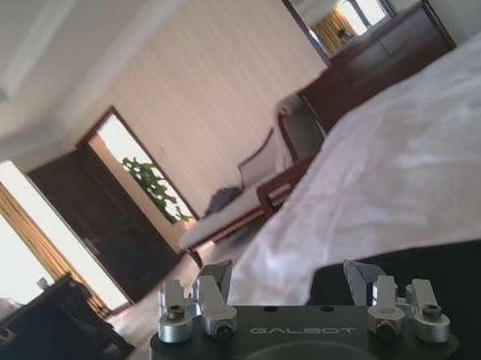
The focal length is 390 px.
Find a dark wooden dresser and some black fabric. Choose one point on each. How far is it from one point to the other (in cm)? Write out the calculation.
Dark wooden dresser: at (380, 59), depth ≈ 289.1 cm
Black fabric: at (226, 196), depth ≈ 385.4 cm
Difference in the image plane ≈ 165.8 cm
Depth difference = 385.4 − 289.1 = 96.3 cm
Straight-line distance = √(difference in the image plane² + depth difference²) = √(165.8² + 96.3²) = 191.7 cm
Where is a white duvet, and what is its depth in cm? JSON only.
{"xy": [469, 150], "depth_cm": 50.7}
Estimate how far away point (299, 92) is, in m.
3.214
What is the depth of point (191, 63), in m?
3.953
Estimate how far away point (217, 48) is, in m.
3.796
